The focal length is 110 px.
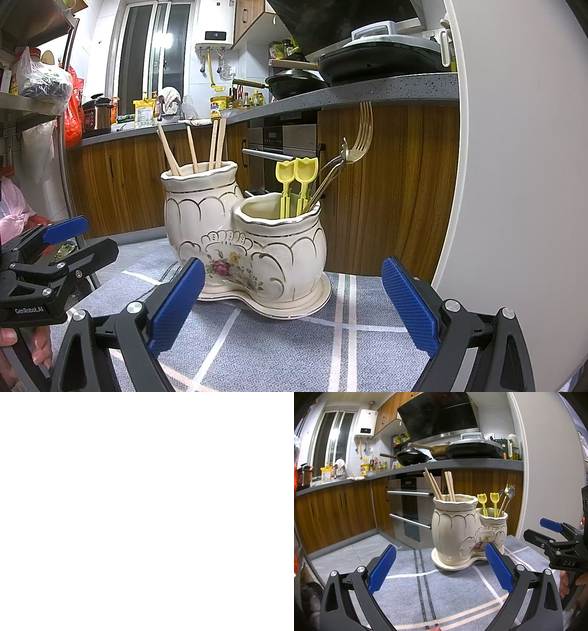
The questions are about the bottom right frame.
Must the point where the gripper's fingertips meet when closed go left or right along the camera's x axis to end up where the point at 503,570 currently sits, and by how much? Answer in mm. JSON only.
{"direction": "right", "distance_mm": 47}

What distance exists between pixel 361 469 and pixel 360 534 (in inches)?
37.64

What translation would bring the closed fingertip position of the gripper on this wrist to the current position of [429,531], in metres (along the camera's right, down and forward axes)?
(-0.078, 0.091, 0.647)

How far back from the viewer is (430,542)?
0.81 meters

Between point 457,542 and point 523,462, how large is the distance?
0.43 metres

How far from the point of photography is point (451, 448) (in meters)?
0.49

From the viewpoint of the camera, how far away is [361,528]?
3.833 feet

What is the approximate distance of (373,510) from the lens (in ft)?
4.23

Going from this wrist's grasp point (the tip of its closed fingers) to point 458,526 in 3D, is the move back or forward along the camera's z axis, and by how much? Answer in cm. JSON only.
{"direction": "forward", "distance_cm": 5.1}

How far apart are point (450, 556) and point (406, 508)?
740 millimetres

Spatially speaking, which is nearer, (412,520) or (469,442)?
(469,442)

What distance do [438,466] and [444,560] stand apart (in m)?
0.50

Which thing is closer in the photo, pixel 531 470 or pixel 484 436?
pixel 531 470

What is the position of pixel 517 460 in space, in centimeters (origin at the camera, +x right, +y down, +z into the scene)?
(32.0, -21.9, 35.2)

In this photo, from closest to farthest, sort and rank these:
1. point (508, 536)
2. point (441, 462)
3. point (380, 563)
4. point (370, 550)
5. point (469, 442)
point (380, 563) < point (508, 536) < point (469, 442) < point (441, 462) < point (370, 550)

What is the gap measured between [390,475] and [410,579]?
894mm

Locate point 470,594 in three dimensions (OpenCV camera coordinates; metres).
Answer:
(0.053, 0.146, 0.162)

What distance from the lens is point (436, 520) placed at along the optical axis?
0.20 metres

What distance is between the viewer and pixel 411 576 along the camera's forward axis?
20.5 centimetres

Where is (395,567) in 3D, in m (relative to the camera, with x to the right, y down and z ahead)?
(-0.105, 0.124, 0.224)

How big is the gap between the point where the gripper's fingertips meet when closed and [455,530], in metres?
0.06

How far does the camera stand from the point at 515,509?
43.0cm

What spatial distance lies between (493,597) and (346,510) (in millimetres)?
1456

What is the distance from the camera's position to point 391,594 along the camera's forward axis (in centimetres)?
15.2

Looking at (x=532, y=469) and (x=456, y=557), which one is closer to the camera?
(x=456, y=557)

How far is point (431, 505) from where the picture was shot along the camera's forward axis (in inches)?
28.00

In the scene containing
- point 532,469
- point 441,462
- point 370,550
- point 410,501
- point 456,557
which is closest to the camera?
point 456,557
